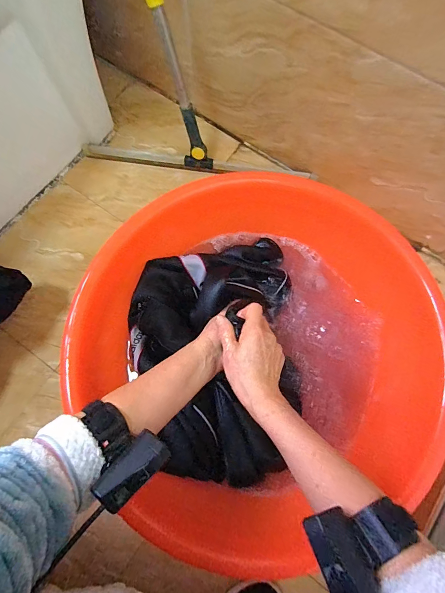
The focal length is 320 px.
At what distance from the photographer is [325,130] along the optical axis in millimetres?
574

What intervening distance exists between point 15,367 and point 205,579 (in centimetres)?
48.2

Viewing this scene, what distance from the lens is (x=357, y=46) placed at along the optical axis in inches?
16.90

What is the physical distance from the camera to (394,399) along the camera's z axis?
19.49 inches

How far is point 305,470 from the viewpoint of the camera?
31.3cm

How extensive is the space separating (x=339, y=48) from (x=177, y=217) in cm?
32.6

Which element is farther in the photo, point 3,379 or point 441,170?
point 3,379

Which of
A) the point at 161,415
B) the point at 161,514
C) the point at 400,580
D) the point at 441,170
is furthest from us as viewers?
the point at 441,170

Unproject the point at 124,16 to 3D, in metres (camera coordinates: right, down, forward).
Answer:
(-0.189, -0.539, 0.623)

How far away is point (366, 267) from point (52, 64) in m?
0.616

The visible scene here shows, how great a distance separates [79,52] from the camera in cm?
54.2

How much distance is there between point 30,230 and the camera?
0.669m

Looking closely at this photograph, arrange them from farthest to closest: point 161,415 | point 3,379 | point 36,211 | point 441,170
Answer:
point 36,211 > point 3,379 > point 441,170 > point 161,415

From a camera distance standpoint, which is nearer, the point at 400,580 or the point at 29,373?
the point at 400,580

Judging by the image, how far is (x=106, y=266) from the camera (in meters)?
0.474

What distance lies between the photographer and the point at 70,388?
429 mm

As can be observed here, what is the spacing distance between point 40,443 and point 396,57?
591mm

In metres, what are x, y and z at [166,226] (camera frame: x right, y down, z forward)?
(-0.090, -0.112, 0.516)

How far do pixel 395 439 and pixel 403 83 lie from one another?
48.8 cm

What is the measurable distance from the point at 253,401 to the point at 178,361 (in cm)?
10.9

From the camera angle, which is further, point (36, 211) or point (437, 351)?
point (36, 211)

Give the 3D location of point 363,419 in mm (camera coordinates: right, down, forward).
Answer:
(229, 199, 523)

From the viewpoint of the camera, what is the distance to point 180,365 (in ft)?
1.312
